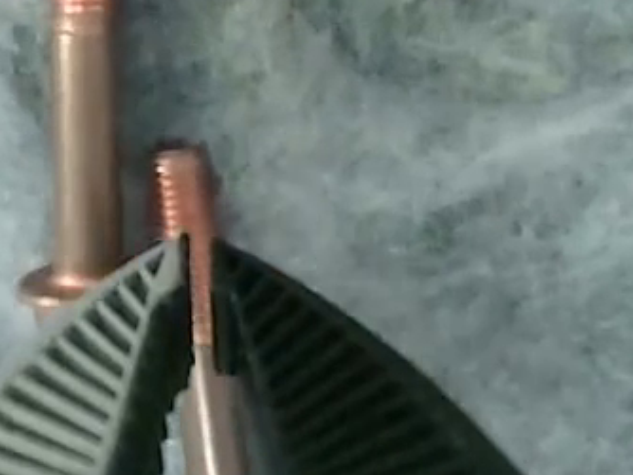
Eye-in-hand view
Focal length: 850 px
Input: depth of the held bolt @ (201, 428)
Give it in centimeters. Just the number.
Output: 13.4
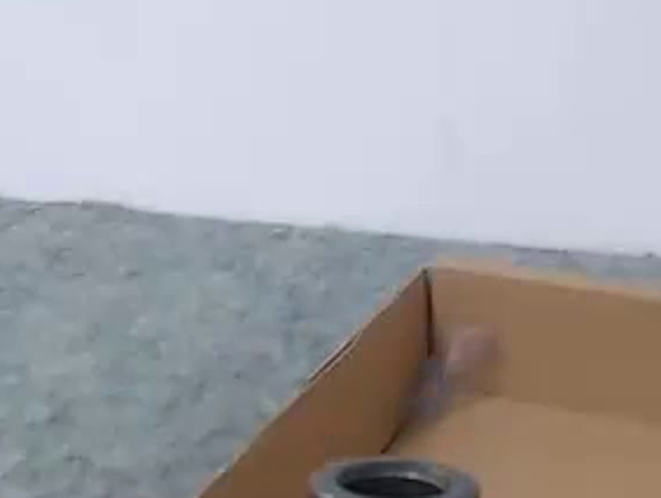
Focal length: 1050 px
Input: depth of the point at (127, 424)
Give it in centimeters. Just the number.
Output: 32.4
